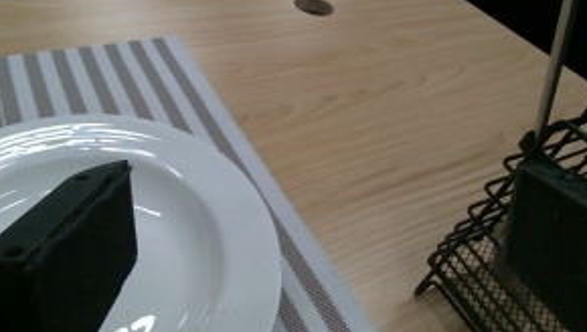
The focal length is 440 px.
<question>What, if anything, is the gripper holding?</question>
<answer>Nothing.</answer>
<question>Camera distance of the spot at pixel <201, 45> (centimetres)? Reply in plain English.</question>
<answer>It's about 43.1 cm away.</answer>
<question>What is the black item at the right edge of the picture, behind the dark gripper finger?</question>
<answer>It is a black wire-mesh basket or rack.</answer>
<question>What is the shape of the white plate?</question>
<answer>The white plate is round.</answer>
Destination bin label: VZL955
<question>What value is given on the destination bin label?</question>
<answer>The destination bin label gives the value VZL955.</answer>
